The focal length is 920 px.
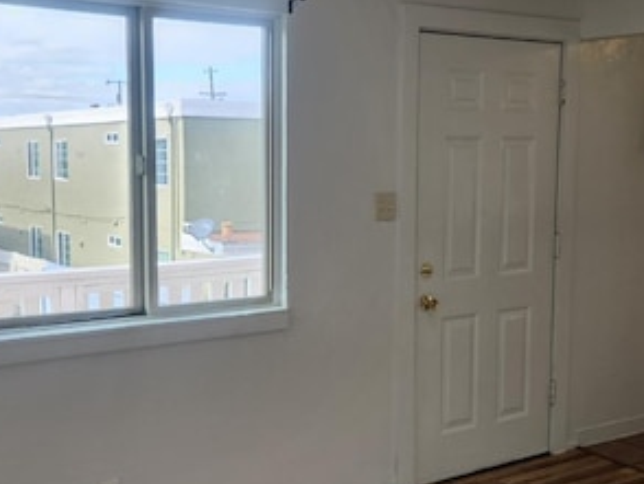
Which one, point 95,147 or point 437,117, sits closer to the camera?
point 95,147

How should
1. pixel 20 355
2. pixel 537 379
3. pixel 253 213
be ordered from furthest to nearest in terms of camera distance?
1. pixel 537 379
2. pixel 253 213
3. pixel 20 355

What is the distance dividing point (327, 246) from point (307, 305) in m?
0.25

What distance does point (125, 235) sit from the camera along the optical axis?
327 centimetres

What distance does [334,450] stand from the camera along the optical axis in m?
3.76

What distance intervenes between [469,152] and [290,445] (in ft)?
4.90

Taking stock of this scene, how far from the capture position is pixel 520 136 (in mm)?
4226

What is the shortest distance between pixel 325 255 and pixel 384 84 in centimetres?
74

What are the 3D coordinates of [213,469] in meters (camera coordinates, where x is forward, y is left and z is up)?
(3.44, 0.41, -0.86)

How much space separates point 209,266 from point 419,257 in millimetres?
976

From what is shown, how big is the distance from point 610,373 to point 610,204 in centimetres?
87

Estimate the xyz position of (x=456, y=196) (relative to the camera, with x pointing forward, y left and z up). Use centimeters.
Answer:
(405, -59, 20)

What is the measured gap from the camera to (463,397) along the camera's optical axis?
4.18 metres

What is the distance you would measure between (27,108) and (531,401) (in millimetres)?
2690

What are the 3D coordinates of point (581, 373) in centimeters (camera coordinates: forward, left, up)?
(458, -129, -66)

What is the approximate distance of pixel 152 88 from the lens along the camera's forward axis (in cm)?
327

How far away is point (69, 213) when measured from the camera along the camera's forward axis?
3.15 m

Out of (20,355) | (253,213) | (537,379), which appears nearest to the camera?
(20,355)

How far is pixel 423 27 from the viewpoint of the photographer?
12.6 ft

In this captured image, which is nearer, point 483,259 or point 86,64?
point 86,64

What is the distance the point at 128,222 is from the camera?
3266mm

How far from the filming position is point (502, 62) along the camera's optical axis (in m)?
4.14
